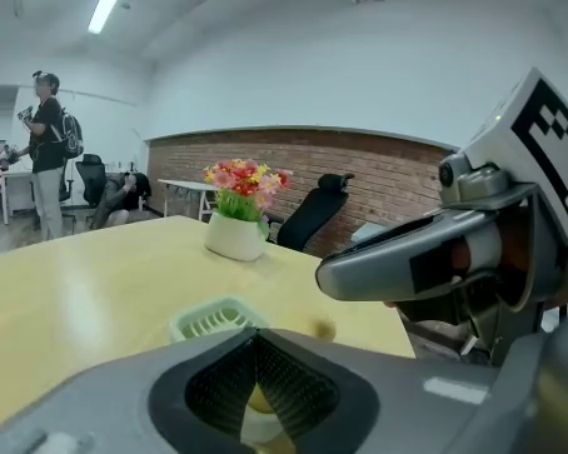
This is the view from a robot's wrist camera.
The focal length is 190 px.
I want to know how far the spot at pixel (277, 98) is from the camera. 1.61 m.
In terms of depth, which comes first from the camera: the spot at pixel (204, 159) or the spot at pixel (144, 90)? The spot at pixel (204, 159).
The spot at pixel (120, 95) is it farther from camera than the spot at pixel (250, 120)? Yep.
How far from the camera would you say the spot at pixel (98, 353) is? 0.09 m.
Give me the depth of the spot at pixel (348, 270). 0.10 m.
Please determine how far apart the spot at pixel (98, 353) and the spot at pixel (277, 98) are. 2.02 m.
